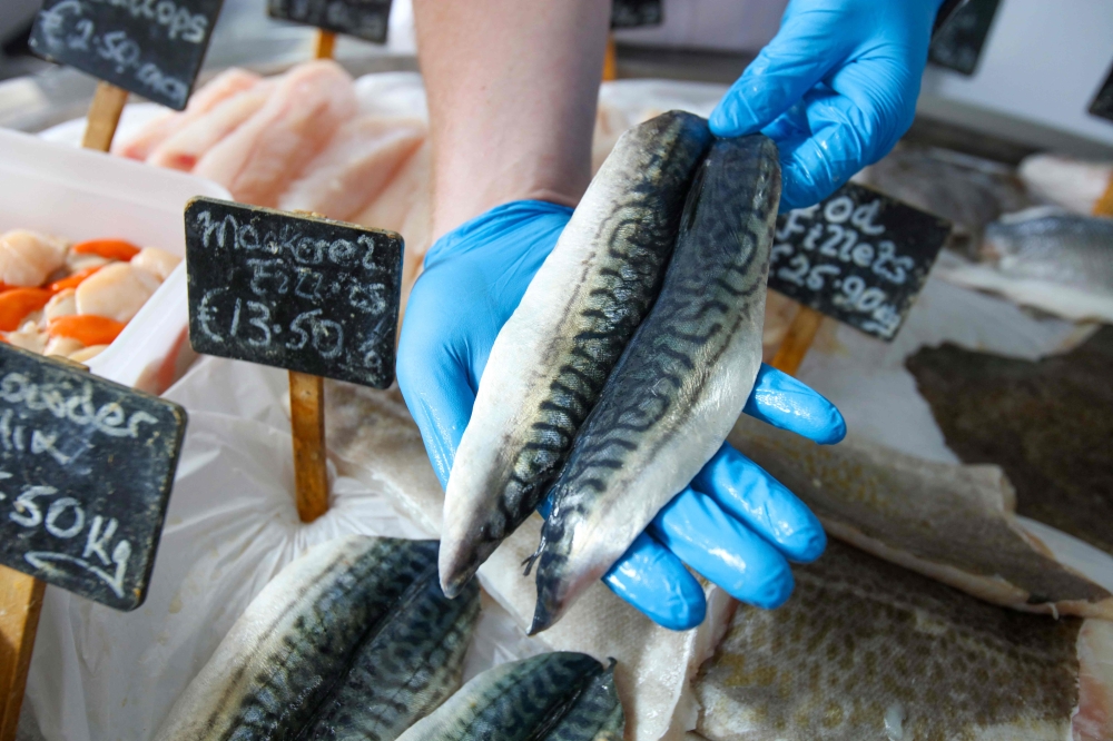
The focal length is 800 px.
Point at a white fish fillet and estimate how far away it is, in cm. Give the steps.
Location: (282, 134)
Endpoints: (226, 187), (346, 72)
Span in pixels = sqrt((346 - 226)^2 + (187 - 72)^2) = 166 px
Real span: about 11.3 cm
Depth = focal length * real span / span in pixels = 800 * 11.3 / 166 = 54.5 cm
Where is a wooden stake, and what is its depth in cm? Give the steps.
Location: (308, 444)
Endpoints: (305, 373), (313, 520)
Span in pixels = sqrt((313 - 305)^2 + (520 - 373)^2) = 147 px
Real span: about 6.8 cm
Depth = focal length * real span / span in pixels = 800 * 6.8 / 147 = 37.0 cm
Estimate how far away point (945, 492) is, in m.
0.42
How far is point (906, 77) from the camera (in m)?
0.37
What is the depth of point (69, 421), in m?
0.25
